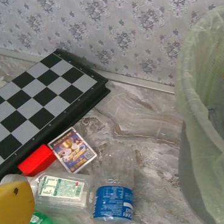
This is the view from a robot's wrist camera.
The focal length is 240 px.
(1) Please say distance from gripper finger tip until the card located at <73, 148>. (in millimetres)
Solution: about 400 mm
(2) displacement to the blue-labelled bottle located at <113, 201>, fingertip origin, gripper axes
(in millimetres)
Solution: 50 mm left, 220 mm down, 192 mm forward
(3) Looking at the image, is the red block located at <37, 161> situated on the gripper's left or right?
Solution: left
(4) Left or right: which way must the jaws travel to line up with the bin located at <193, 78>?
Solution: right
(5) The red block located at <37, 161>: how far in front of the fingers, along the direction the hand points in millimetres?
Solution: about 279 mm
